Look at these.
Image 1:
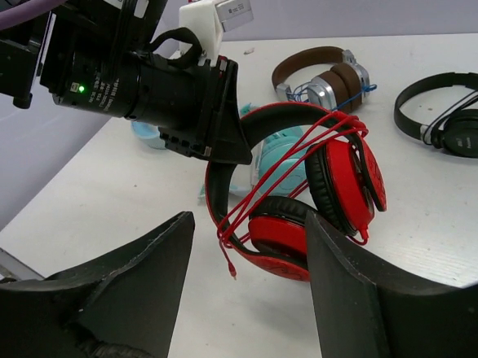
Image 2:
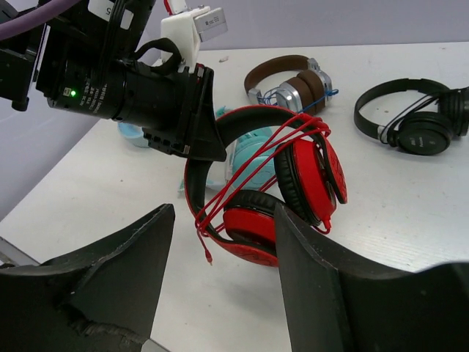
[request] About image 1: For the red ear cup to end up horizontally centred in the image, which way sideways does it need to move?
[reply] left
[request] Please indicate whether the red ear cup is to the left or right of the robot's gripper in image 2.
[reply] right
